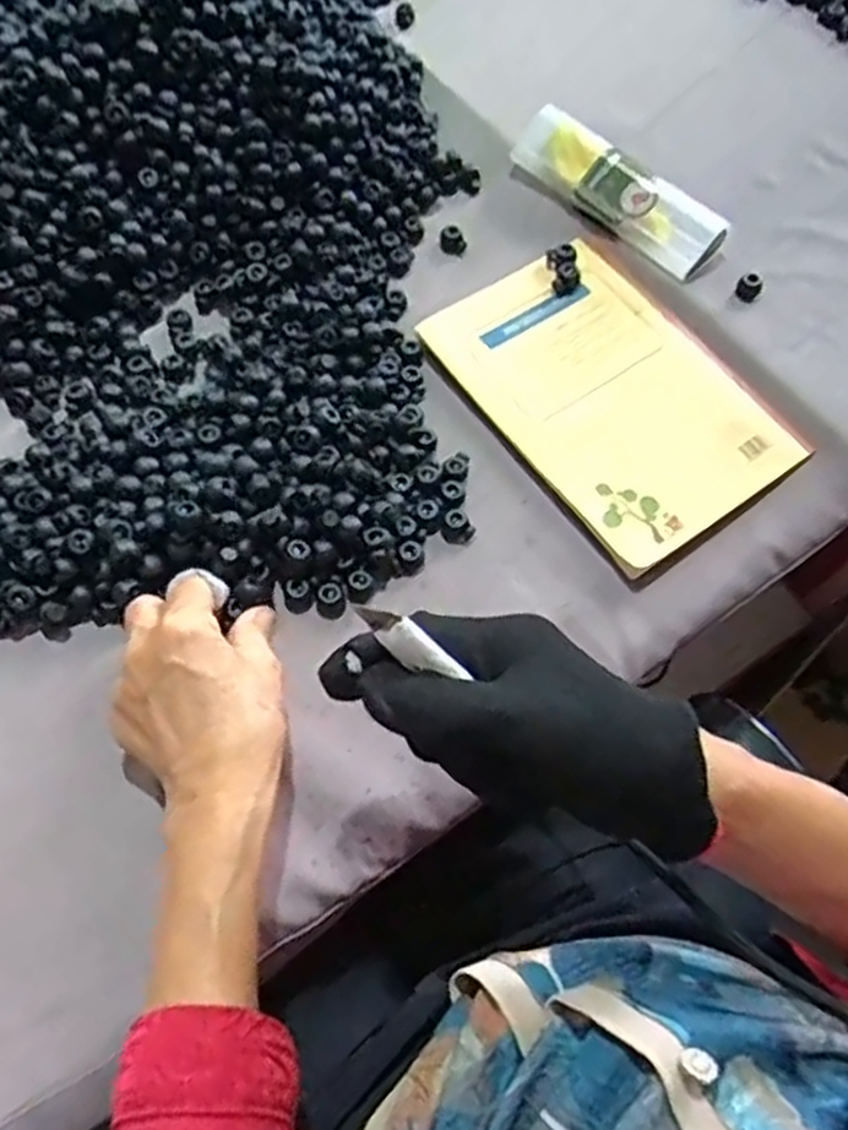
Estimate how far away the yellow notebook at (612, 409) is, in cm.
50.1
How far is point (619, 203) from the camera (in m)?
0.532
